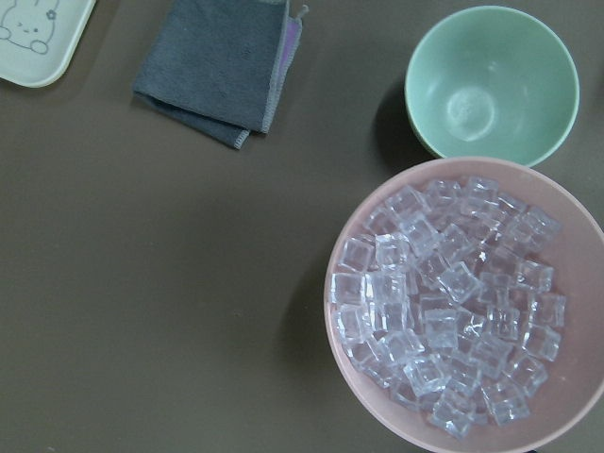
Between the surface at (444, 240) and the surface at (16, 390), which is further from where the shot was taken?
The farther one is the surface at (16, 390).
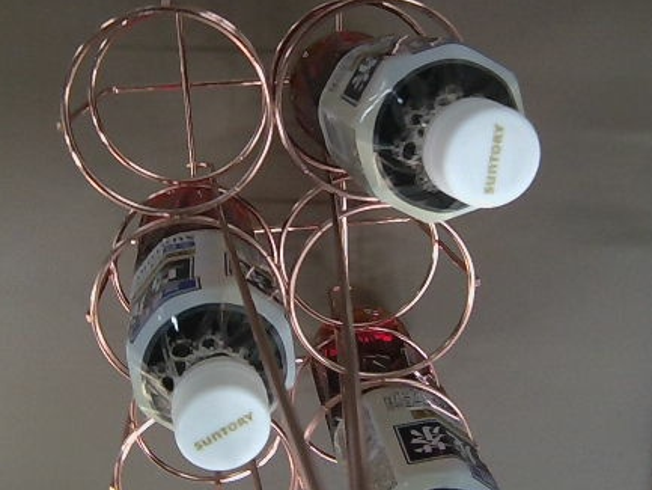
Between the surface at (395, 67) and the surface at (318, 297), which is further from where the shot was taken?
The farther one is the surface at (318, 297).
